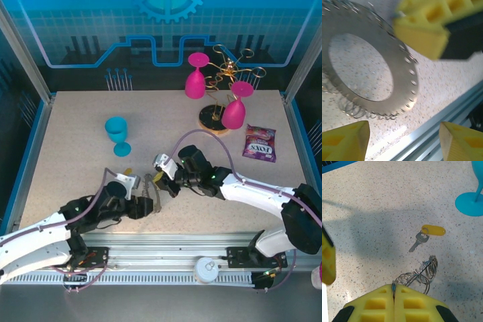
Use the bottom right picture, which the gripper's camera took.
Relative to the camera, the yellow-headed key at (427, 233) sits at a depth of 27.3 centimeters.
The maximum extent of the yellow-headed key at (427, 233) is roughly 5.0 centimeters.
